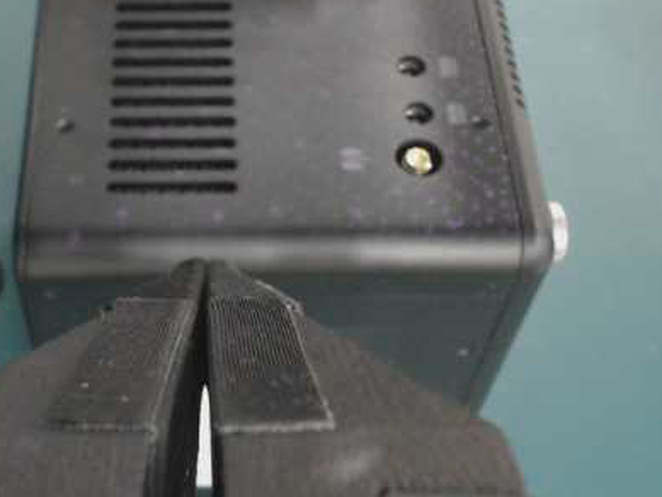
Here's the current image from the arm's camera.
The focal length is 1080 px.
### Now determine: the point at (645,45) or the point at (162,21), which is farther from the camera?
the point at (645,45)

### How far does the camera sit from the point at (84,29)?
0.260 meters

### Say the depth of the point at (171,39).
0.261 meters

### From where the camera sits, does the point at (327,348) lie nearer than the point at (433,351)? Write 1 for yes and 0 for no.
1

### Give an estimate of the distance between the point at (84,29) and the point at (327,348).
0.172 meters

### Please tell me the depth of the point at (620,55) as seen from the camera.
0.543 meters

